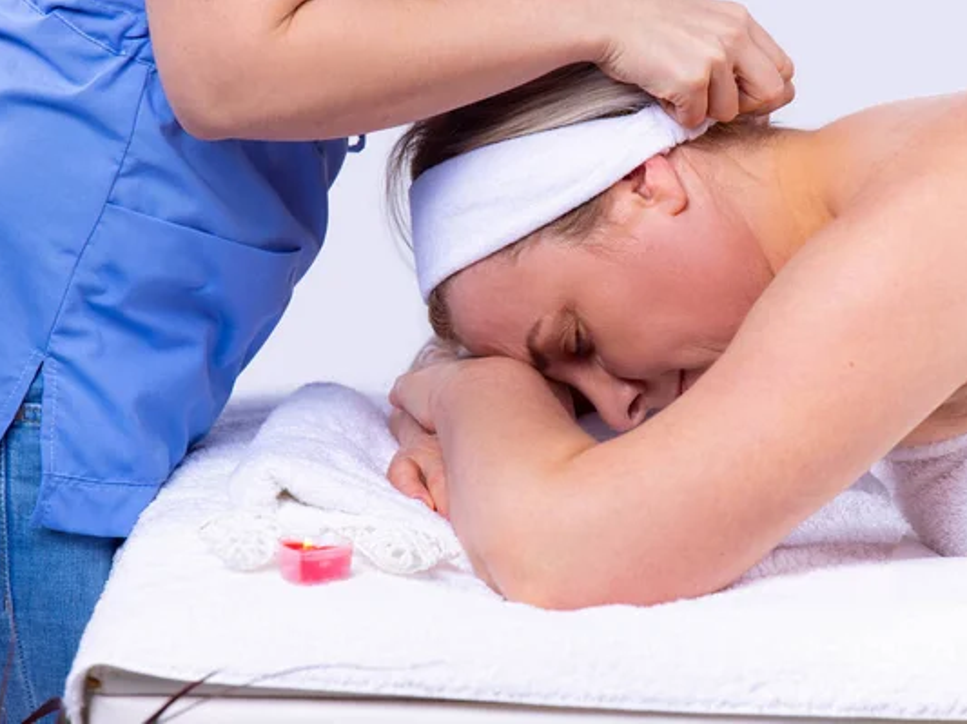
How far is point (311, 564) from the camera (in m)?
1.768
